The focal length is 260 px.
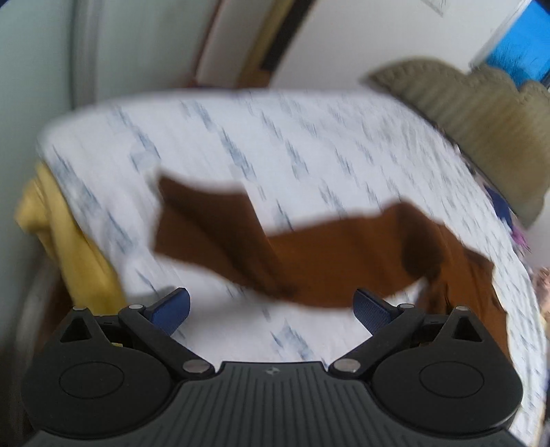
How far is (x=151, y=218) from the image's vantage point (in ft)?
0.520

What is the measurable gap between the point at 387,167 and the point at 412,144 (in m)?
0.224

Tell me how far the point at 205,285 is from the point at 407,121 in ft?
2.276

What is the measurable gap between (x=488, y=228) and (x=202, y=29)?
123.4 cm

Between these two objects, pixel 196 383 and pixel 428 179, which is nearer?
pixel 196 383

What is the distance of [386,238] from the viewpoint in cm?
27.0

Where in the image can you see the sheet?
(275,138)

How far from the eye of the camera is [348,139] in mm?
349

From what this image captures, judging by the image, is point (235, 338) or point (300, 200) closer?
point (235, 338)

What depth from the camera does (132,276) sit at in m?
0.141

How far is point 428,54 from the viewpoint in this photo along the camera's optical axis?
31.68 inches

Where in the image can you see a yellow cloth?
(69, 248)

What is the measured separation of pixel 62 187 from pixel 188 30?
0.862 m

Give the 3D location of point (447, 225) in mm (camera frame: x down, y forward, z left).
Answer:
(-6, 389, -318)

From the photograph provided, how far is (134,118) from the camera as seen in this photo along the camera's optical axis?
0.185m

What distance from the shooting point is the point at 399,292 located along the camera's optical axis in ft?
0.809

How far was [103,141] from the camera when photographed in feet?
0.528

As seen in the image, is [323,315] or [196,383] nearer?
[196,383]

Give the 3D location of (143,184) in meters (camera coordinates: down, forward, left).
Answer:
(-0.031, 0.163, 0.089)
